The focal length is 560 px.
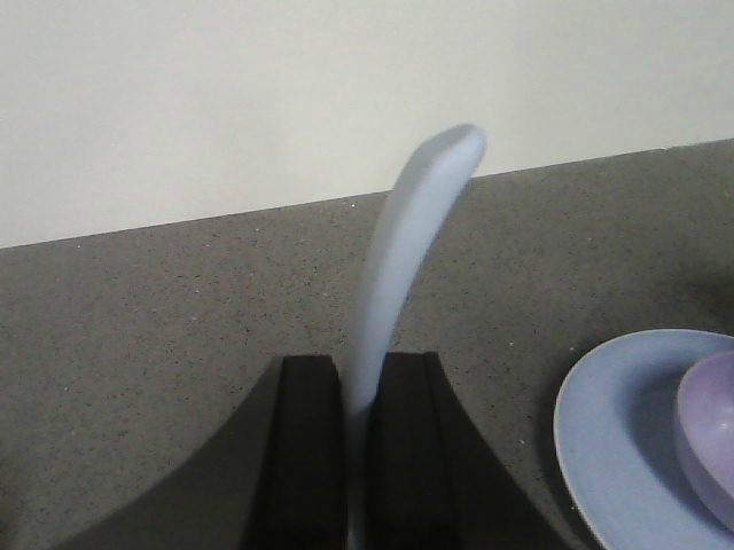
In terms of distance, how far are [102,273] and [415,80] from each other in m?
0.368

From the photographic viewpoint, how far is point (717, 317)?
1.582 ft

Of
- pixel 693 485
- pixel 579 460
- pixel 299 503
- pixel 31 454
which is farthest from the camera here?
pixel 31 454

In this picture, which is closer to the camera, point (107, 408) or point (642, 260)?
point (107, 408)

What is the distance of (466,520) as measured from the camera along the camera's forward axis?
0.070m

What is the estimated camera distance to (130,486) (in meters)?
0.383

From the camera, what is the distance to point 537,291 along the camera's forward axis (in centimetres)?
51.5

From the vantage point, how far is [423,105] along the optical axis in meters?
0.602

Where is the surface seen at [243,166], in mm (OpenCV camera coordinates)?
(-118, -90, 598)

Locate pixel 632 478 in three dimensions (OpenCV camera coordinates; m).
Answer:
(0.176, 0.144, 0.363)

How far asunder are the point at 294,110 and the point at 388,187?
0.475 feet

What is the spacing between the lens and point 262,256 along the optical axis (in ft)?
1.865

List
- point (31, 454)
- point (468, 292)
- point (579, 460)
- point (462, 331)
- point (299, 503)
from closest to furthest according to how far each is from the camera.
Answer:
1. point (299, 503)
2. point (579, 460)
3. point (31, 454)
4. point (462, 331)
5. point (468, 292)

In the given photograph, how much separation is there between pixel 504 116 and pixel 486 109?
24mm

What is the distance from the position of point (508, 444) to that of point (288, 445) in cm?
34.4

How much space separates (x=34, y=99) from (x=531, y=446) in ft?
1.661

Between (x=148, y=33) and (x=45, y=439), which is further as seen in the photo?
(x=148, y=33)

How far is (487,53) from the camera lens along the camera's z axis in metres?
0.583

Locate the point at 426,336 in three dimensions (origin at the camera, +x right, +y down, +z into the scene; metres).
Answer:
(0.060, 0.071, 0.478)

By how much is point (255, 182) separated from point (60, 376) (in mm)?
266

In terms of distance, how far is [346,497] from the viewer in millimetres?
80

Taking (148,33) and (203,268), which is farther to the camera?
(203,268)

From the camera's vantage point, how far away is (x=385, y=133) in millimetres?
611
